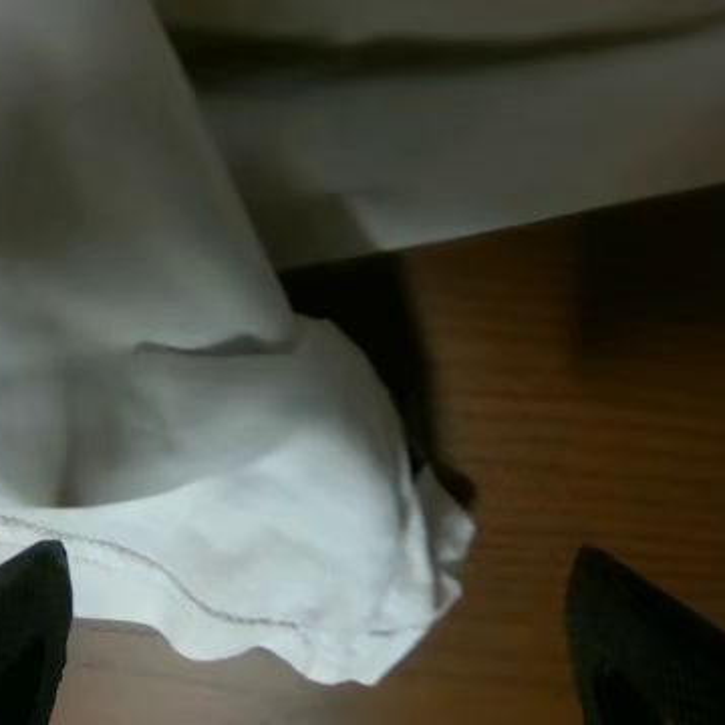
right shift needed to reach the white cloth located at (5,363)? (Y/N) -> N
